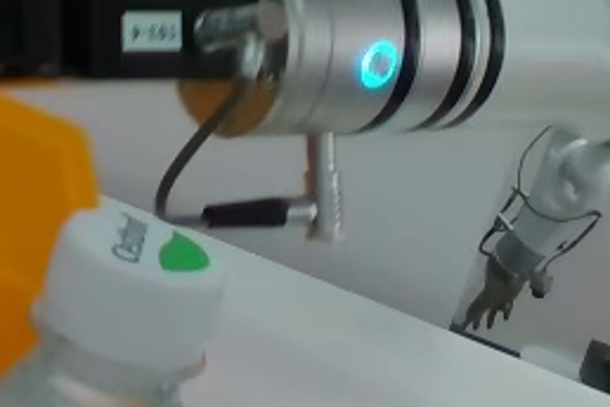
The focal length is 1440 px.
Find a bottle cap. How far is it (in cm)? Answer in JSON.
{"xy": [133, 292], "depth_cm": 24.3}
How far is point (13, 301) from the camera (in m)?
0.536
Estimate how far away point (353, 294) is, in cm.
85.7
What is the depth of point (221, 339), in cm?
69.6
